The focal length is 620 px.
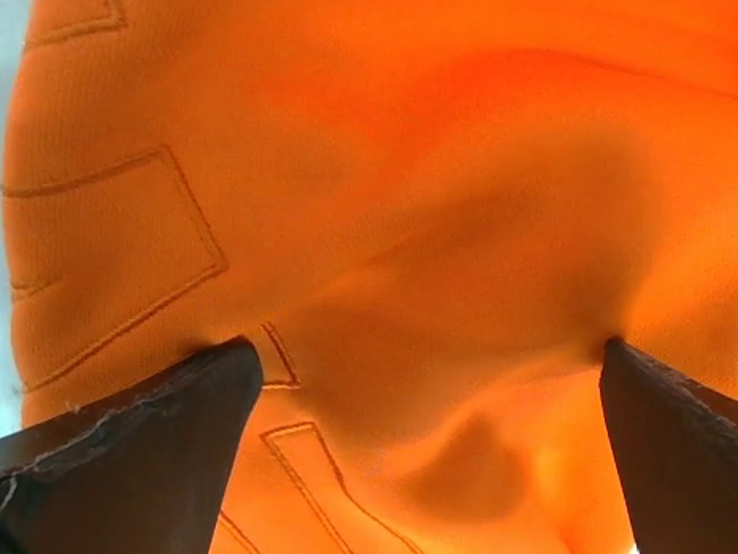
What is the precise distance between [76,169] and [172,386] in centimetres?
4.4

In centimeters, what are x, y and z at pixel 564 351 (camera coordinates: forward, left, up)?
(14.0, -4.5, -1.7)

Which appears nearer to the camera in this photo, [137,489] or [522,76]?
[137,489]

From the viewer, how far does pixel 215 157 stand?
12.3 cm

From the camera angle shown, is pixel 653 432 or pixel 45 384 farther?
pixel 45 384

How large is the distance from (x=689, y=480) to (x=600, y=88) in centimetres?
7.9

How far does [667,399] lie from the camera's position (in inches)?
4.06

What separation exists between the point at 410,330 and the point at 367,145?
0.04 m

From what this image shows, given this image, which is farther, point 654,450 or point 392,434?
point 392,434

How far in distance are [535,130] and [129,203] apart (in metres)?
0.08

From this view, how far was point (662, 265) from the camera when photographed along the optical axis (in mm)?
132

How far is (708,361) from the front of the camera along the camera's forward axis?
0.14 meters

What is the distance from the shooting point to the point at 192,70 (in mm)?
117

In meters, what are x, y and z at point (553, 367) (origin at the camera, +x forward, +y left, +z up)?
(0.143, -0.043, -0.021)

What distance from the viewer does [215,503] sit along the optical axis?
0.13 metres

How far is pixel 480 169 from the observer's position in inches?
5.04

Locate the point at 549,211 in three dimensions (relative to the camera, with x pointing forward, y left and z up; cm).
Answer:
(13.2, -3.9, 1.4)

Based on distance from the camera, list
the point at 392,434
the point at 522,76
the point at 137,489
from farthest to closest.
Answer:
the point at 392,434
the point at 522,76
the point at 137,489

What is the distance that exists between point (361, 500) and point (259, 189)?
82 mm

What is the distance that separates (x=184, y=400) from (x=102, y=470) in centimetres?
2.8

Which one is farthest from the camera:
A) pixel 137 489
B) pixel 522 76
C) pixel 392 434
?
pixel 392 434

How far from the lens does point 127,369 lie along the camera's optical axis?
0.436 feet

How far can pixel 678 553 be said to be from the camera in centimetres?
9.8
